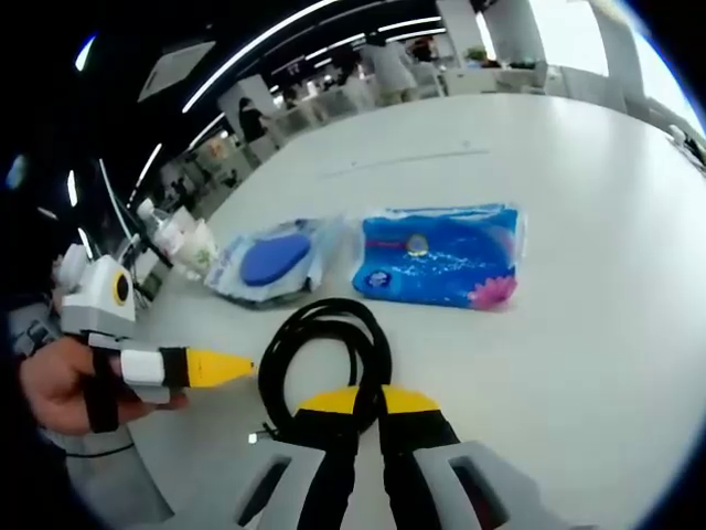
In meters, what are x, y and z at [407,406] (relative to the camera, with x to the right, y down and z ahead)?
(0.017, 0.050, 0.079)

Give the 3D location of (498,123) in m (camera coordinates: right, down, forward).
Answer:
(0.270, -0.307, 0.336)

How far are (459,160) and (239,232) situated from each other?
1.277 ft

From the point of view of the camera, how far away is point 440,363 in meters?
0.131

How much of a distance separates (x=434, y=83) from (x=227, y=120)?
3387mm

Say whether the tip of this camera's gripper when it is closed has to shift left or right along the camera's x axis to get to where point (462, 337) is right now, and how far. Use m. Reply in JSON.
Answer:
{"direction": "right", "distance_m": 0.052}

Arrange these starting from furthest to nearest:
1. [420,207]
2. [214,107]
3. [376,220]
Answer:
1. [214,107]
2. [420,207]
3. [376,220]

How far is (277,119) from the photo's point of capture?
6.883 ft

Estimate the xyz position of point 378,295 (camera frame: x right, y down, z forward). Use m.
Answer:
(0.012, 0.015, 0.178)

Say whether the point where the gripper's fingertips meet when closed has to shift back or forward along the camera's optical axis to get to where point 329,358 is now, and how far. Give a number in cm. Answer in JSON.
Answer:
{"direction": "forward", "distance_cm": 3.4}

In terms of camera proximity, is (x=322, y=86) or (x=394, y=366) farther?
(x=322, y=86)

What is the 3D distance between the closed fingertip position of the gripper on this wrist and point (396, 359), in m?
0.019

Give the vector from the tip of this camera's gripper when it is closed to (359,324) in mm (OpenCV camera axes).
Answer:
(-15, -20, 44)

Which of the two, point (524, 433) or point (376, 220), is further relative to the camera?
point (376, 220)

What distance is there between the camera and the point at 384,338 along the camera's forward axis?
0.493ft

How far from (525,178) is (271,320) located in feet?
1.043

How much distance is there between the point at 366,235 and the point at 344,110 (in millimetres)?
2450

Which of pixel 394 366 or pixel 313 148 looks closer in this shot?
pixel 394 366

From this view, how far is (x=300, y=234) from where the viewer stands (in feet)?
0.873

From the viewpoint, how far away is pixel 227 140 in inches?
121.25

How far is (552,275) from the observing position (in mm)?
132

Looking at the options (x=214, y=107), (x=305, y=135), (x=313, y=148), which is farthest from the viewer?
(x=214, y=107)

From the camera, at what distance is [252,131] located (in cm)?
256.7

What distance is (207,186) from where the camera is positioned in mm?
3362

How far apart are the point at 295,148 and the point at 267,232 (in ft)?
1.969

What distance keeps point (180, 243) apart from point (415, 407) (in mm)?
385

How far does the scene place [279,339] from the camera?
6.95 inches
